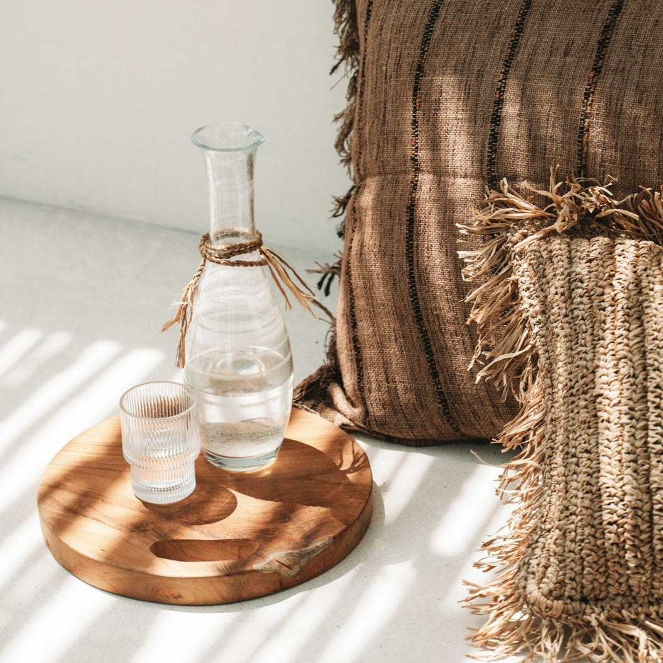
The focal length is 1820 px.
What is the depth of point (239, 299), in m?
1.614
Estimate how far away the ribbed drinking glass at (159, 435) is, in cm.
159.3
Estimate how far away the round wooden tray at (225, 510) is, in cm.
158.9
